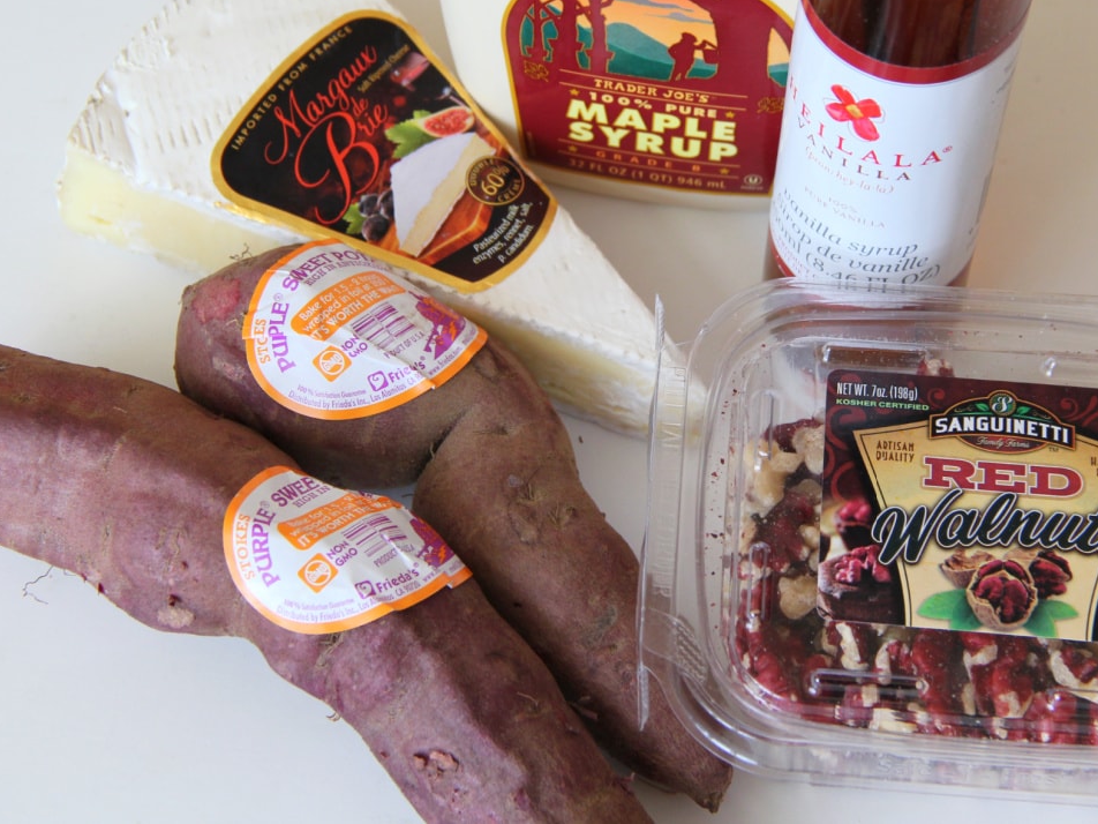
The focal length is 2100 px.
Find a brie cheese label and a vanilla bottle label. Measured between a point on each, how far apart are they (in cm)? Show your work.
Brie cheese label: at (383, 158), depth ≈ 51.4 cm
Vanilla bottle label: at (881, 162), depth ≈ 43.6 cm
Offset in the image plane ≈ 11.2 cm
Depth offset = 51.4 - 43.6 = 7.8 cm
Straight-line distance = √(offset in the image plane² + depth offset²) = √(11.2² + 7.8²) = 13.6 cm
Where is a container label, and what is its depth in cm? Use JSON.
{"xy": [1010, 508], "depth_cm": 44.4}
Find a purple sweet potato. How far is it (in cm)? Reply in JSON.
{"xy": [479, 511], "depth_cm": 46.6}
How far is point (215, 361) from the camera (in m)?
0.48
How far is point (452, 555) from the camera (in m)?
0.46
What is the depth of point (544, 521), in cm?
46.6
